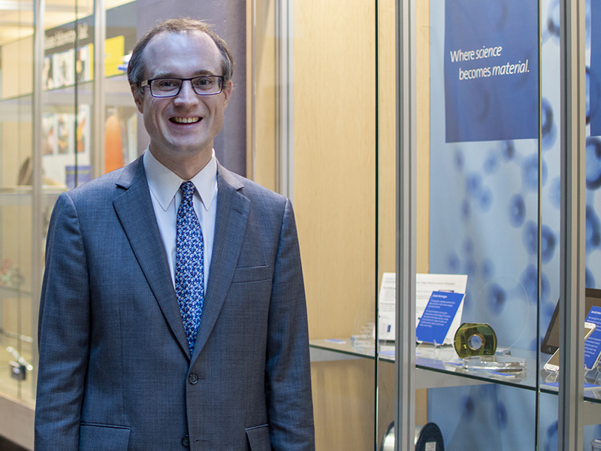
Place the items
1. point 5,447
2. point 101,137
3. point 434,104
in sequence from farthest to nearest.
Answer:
point 5,447
point 101,137
point 434,104

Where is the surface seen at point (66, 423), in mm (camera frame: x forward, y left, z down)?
(1502, 492, 416)

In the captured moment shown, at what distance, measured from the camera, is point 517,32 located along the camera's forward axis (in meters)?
1.71

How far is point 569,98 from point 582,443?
773 millimetres

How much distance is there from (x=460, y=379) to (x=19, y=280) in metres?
3.09

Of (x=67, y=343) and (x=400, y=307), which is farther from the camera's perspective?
(x=400, y=307)

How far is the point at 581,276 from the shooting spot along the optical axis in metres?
1.61

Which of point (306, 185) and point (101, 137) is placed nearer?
point (306, 185)

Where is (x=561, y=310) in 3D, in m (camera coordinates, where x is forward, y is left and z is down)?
(1.62, -0.59, 0.19)

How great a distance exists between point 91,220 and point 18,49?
3.01m

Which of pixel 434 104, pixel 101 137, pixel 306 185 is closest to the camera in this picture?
pixel 434 104

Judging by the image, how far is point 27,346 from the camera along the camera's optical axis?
408 cm

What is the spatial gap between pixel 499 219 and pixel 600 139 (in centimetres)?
29

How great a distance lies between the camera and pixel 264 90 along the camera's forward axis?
107 inches

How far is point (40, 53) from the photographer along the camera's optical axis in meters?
3.90

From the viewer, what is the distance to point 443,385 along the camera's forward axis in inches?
72.7

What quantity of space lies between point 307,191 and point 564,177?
1063mm

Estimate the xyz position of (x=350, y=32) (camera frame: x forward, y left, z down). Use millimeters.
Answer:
(2163, -151, -582)

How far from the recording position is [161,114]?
157cm

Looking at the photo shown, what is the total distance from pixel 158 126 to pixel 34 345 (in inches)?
109

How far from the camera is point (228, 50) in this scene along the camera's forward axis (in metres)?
1.70

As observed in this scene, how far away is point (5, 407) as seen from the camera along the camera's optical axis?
3.96 metres
